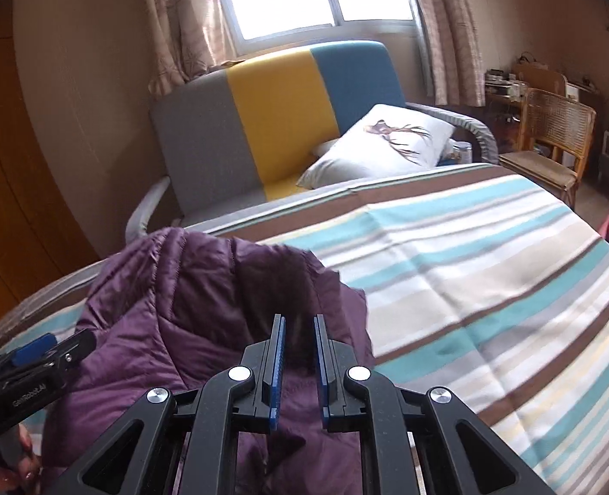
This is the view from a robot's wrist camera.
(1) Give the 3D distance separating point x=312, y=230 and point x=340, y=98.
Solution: It comes to 85.9cm.
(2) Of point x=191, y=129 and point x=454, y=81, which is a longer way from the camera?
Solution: Farther: point x=454, y=81
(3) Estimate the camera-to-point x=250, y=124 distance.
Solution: Roughly 92.9cm.
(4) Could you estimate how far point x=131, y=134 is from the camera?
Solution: Around 107.6cm.
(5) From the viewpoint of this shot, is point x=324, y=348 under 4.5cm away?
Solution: no
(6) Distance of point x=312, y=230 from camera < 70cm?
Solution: yes
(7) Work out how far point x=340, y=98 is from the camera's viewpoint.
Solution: Point x=340, y=98 sits about 95.3cm away.
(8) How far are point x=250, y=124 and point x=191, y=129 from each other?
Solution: Close to 23.6cm.
